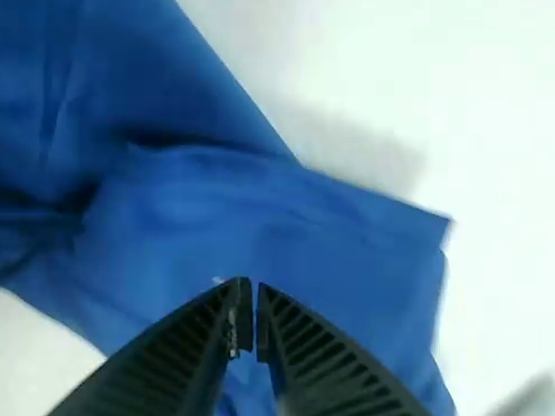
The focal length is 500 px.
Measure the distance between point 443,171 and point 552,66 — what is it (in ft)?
0.156

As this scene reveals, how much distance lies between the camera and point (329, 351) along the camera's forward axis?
10.2 centimetres

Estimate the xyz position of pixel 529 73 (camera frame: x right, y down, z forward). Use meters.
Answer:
(0.083, -0.045, 0.168)

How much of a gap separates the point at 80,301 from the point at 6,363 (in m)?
0.047

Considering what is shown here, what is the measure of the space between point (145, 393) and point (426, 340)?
125 mm

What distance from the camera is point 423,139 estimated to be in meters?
0.173

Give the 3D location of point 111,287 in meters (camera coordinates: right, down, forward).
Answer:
(-0.056, 0.027, 0.169)

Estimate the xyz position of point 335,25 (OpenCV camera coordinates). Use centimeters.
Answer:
(1.8, -5.7, 16.0)

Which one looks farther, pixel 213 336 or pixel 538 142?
pixel 538 142

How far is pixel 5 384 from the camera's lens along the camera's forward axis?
192 millimetres

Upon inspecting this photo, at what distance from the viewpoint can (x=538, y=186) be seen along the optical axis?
0.180 metres

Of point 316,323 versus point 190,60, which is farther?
point 190,60

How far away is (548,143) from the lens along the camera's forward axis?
0.576ft

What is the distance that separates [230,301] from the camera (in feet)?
0.396

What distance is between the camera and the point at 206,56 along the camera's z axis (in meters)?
0.160

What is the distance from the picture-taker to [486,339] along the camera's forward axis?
198mm

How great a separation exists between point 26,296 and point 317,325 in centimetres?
11.6

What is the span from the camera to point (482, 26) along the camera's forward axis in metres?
0.162

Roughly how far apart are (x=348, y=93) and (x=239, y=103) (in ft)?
0.118

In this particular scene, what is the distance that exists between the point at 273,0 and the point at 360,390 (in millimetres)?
119

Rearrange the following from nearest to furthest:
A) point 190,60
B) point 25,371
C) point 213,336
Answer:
point 213,336 < point 190,60 < point 25,371

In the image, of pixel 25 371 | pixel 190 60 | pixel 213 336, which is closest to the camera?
pixel 213 336

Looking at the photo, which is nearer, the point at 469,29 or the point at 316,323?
the point at 316,323
